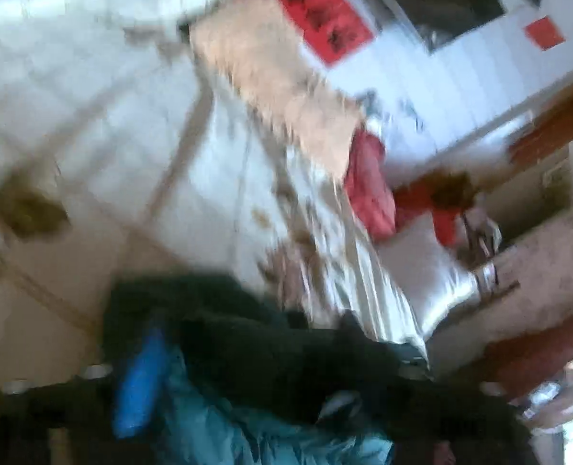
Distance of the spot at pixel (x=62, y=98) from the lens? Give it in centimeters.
around 22.5 cm

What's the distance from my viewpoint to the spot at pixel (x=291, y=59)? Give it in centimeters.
around 79.6 cm

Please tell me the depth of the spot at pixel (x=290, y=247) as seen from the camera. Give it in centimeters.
around 45.1 cm

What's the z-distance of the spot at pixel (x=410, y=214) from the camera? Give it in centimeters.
around 125.1 cm

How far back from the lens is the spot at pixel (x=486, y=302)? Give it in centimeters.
around 119.0 cm

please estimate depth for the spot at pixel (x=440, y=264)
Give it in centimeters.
around 100.7 cm

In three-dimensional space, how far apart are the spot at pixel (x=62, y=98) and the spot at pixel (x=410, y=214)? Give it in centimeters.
around 129.9 cm

